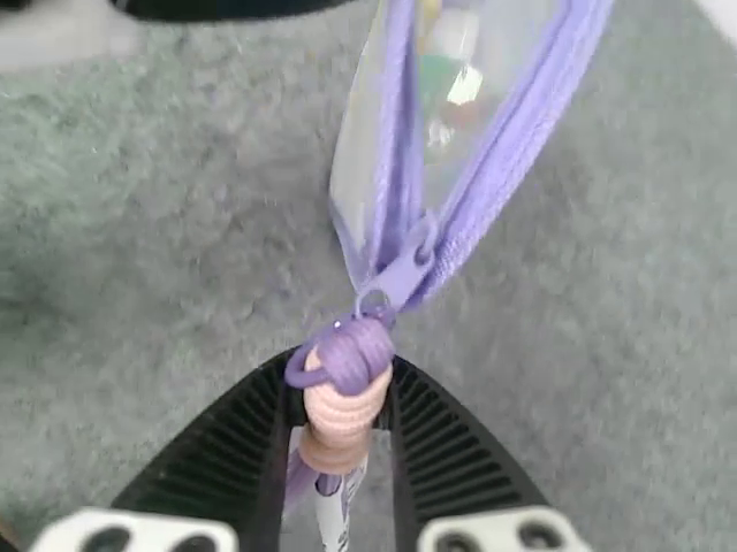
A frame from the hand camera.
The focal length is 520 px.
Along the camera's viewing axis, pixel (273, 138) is 30.1 cm out.
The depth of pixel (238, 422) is 9.9 cm.
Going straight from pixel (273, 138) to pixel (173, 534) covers 26.0 cm.
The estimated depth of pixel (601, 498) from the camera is 31.9 cm.
